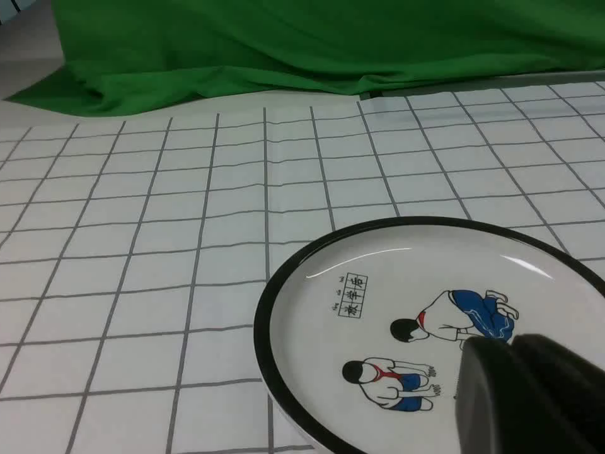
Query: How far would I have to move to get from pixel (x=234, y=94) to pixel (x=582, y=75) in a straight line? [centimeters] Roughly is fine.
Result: 37 cm
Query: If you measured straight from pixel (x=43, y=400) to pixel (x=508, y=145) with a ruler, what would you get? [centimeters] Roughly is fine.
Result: 40 cm
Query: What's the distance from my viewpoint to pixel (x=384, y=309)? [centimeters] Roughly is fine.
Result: 32 cm
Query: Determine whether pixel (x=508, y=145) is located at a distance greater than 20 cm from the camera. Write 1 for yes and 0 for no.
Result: 1
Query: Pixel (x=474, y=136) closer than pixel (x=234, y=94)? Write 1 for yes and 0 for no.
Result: 1
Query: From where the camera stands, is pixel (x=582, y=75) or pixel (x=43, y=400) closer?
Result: Pixel (x=43, y=400)
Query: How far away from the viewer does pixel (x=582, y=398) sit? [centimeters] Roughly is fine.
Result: 9 cm
